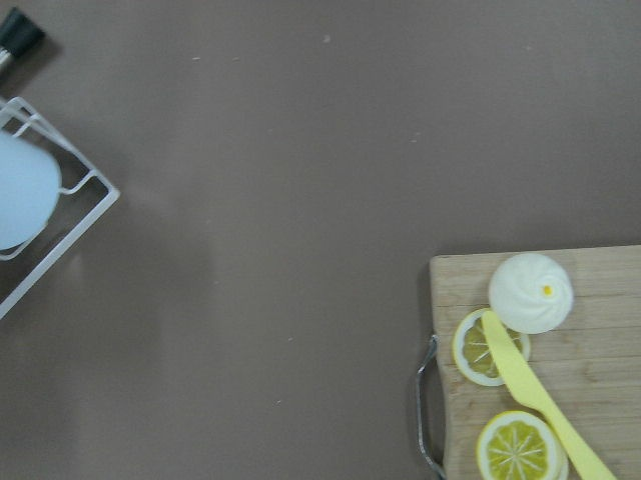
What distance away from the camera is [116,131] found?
0.40 metres

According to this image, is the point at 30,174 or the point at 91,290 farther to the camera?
the point at 91,290

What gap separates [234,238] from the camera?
0.38m

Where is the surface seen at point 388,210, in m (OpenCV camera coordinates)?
(0.055, -0.027, 0.384)

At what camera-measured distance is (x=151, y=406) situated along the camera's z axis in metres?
0.36

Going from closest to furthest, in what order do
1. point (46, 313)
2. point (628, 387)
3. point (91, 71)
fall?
1. point (628, 387)
2. point (46, 313)
3. point (91, 71)

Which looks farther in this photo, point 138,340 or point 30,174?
point 138,340

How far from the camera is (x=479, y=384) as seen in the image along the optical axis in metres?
0.34

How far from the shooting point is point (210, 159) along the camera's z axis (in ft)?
1.29

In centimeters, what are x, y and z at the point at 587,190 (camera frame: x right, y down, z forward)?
(22.0, -4.3, 38.4)

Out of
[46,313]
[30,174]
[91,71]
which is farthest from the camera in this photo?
[91,71]

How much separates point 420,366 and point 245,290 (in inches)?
5.88

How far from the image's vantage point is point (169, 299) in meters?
0.38

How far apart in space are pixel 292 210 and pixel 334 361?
4.97 inches

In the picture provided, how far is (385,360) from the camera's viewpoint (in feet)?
1.20

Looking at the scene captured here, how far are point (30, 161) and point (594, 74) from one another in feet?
1.45

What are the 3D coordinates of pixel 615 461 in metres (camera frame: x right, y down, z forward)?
(0.210, 0.157, 0.330)

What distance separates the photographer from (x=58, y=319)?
37.5cm

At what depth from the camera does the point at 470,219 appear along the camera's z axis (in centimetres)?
38.1

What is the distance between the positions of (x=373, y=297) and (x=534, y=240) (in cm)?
13.9

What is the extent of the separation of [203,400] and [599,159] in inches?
14.87

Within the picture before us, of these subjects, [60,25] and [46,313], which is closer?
[46,313]

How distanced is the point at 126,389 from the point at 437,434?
0.796 ft
